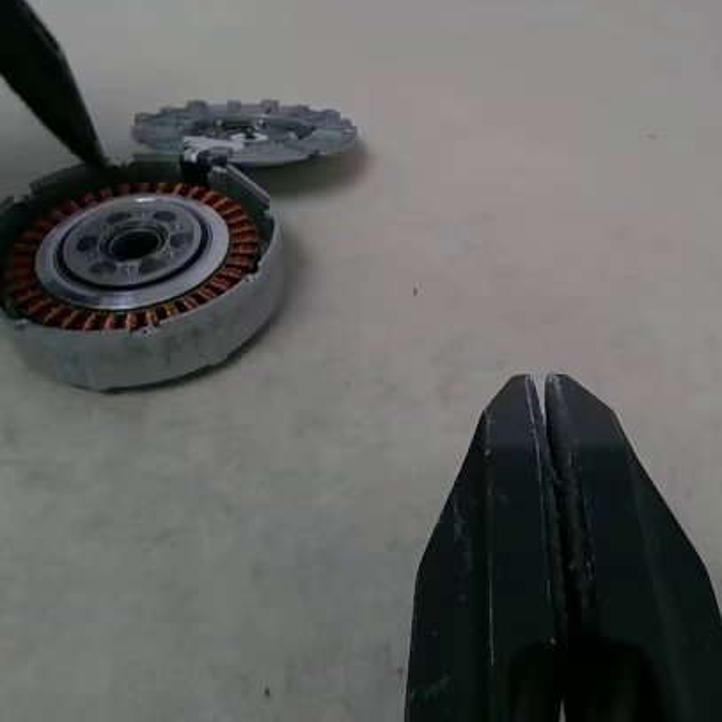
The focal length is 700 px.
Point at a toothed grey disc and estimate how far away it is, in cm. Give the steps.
Pixel: (249, 133)
Opposite edges: (132, 133), (357, 133)
Size in pixels = 357 - 132 = 225 px
Actual size ≈ 8.3 cm
Depth = focal length * actual size / size in pixels = 700 * 8.3 / 225 = 25.8 cm
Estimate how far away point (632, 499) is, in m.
0.070
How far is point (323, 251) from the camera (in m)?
0.240
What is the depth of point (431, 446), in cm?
18.4
